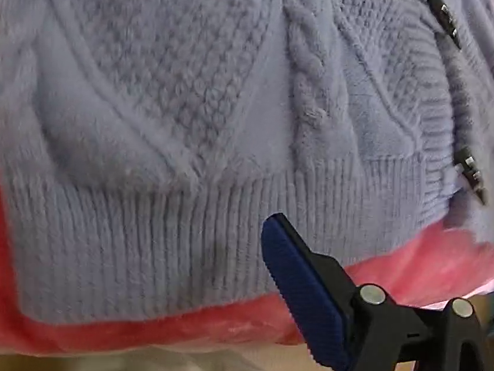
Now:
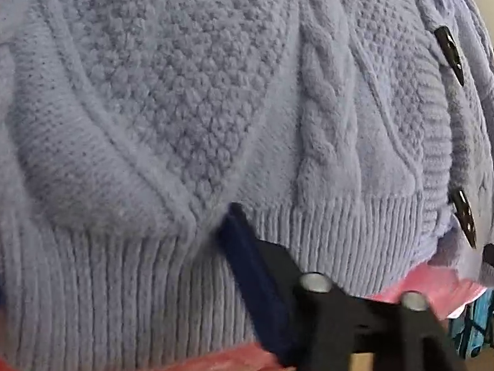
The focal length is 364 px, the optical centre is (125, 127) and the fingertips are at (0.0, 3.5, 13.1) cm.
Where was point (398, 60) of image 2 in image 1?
[387, 31]
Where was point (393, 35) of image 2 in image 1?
[379, 8]
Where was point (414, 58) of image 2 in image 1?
[405, 28]
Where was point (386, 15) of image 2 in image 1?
out of view
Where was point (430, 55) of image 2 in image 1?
[422, 23]
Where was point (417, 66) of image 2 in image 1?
[408, 35]
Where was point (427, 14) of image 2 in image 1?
out of view
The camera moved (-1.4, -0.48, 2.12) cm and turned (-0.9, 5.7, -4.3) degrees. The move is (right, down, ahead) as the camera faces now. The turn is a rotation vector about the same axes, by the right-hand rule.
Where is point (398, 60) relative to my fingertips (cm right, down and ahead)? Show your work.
In image 1: (387, 31)
Lens distortion: too large to triangulate
Depth ≈ 13.6 cm
Right of the camera ≈ 13.0 cm
Down from the camera ≈ -3.2 cm
Offset = (right, down, depth) - fingertips = (13.0, -3.2, 13.6) - (0.0, 3.5, 13.1) = (13.0, -6.7, 0.5) cm
If I closed now, would that point be between the fingertips? no
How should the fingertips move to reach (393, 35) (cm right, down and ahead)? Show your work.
In image 1: (379, 8)
Lens distortion: too large to triangulate
Depth ≈ 13.7 cm
Right of the camera ≈ 12.9 cm
Down from the camera ≈ -4.5 cm
Offset = (right, down, depth) - fingertips = (12.9, -4.5, 13.7) - (0.0, 3.5, 13.1) = (12.9, -8.0, 0.6) cm
If I closed now, would that point be between the fingertips? no
